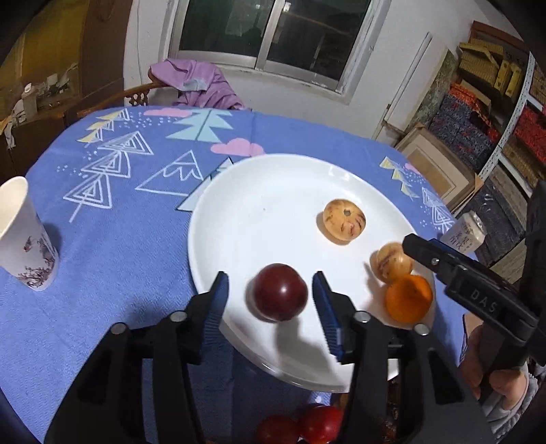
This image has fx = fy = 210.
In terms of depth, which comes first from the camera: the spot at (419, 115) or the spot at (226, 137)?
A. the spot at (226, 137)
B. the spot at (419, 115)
A
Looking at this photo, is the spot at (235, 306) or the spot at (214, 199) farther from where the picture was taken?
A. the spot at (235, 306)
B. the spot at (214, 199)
B
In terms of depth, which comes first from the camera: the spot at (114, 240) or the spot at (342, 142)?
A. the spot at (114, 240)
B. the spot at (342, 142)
A
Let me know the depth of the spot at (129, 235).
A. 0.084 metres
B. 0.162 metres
B
